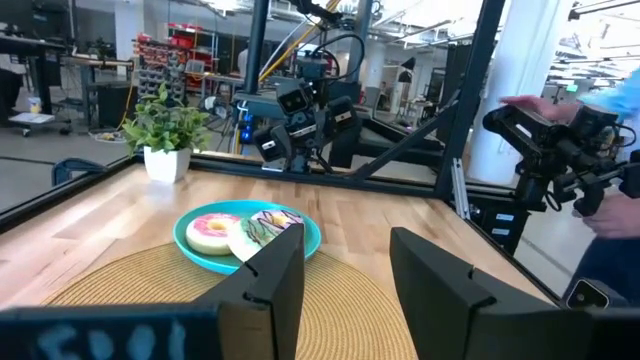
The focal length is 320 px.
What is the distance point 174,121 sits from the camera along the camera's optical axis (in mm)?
595

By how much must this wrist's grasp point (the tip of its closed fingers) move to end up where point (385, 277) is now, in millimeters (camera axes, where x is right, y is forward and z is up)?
(66, 286, -96)

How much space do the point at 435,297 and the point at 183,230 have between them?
1.244 feet

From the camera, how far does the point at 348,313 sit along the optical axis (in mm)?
326

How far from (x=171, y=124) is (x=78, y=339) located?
0.622 metres

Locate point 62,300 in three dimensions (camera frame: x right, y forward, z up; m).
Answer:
(-0.238, 0.293, -0.107)

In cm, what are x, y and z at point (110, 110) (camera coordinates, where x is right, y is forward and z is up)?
(-227.9, 344.3, 78.1)

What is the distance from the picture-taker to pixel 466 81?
0.697 m

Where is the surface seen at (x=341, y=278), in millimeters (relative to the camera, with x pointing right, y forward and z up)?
(22, 384, -113)

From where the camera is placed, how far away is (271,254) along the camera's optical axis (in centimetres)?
8.1

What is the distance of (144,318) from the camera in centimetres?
3.5

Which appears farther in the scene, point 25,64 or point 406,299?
point 25,64

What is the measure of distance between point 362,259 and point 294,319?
356mm

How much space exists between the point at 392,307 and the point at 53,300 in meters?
0.326

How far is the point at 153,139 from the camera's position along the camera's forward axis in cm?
58.1

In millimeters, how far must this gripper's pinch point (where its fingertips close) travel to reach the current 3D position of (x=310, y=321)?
234

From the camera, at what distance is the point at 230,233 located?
388mm

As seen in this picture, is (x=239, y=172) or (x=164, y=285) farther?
(x=239, y=172)

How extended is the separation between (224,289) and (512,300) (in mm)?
56

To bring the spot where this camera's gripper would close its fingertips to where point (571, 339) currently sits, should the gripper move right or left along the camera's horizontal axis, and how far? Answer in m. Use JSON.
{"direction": "right", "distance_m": 0.022}

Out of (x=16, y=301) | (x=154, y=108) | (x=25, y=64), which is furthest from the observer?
(x=25, y=64)

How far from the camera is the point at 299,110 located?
0.584 m

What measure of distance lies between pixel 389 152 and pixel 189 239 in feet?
1.589

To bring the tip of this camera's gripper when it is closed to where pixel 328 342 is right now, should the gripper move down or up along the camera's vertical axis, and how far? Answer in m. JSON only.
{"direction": "down", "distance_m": 0.123}

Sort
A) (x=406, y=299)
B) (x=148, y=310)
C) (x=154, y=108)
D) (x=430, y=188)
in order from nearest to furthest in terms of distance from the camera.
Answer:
(x=148, y=310)
(x=406, y=299)
(x=154, y=108)
(x=430, y=188)

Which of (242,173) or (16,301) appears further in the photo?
(242,173)

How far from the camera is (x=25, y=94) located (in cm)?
318.1
